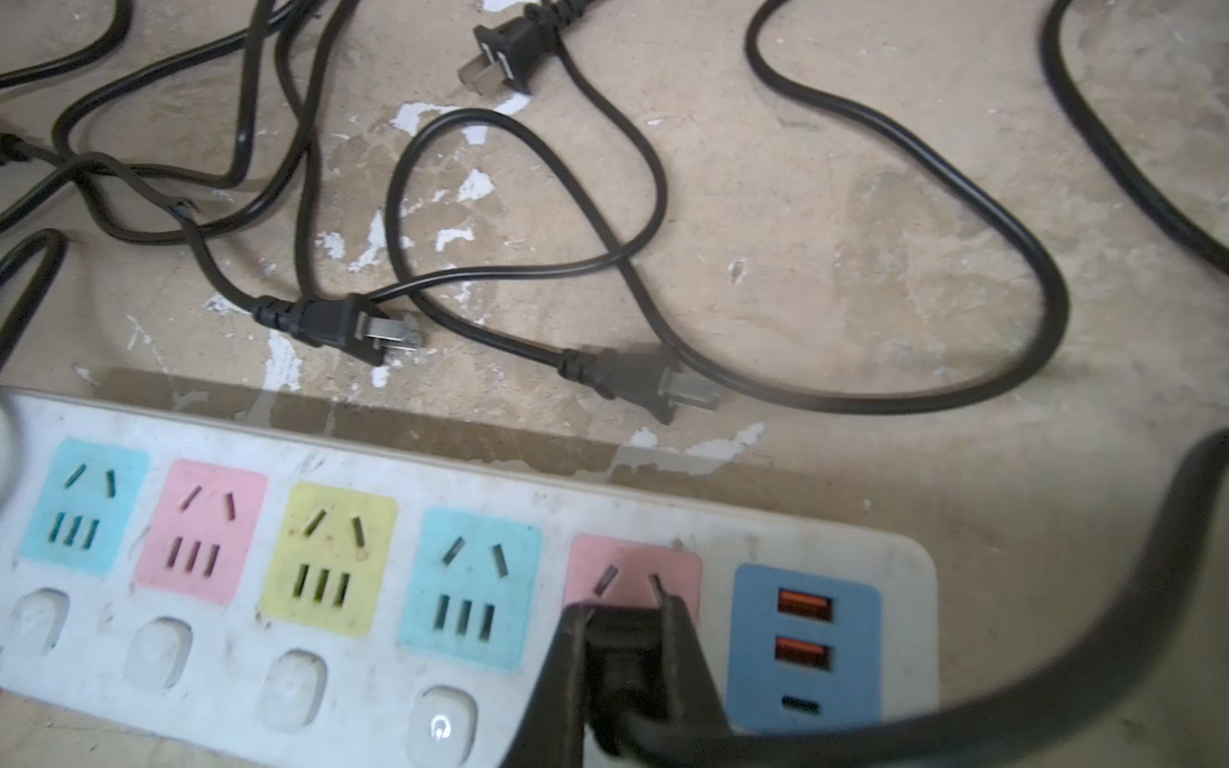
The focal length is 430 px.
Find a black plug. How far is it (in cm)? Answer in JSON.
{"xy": [347, 324], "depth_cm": 13.9}
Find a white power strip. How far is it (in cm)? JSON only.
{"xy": [283, 667], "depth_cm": 11.3}
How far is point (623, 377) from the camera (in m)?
0.133
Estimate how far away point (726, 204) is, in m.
0.165
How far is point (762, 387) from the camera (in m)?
0.144
